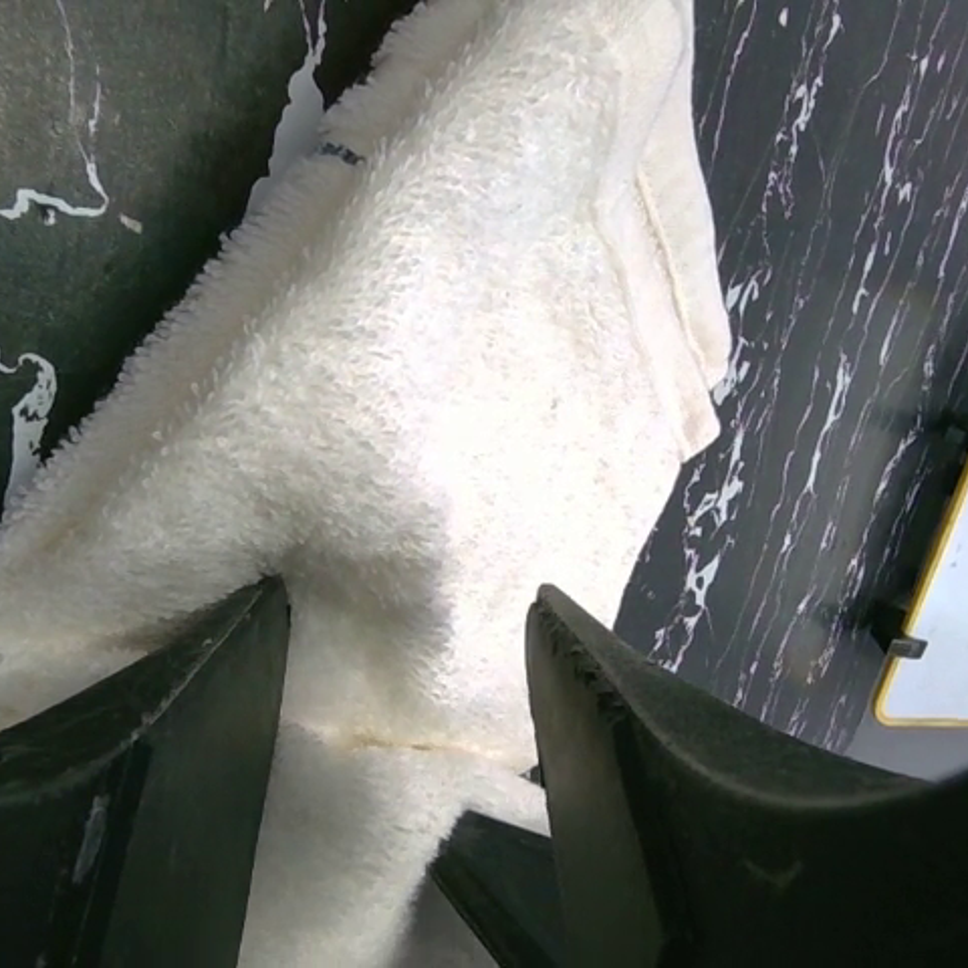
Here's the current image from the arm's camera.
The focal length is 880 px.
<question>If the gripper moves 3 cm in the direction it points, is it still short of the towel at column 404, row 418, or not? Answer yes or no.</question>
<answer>No.</answer>
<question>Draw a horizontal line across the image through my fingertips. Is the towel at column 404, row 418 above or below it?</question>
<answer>Above.</answer>
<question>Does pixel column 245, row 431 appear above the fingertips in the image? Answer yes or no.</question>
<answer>Yes.</answer>
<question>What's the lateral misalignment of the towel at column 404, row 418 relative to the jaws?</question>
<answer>Right 0.1 cm.</answer>
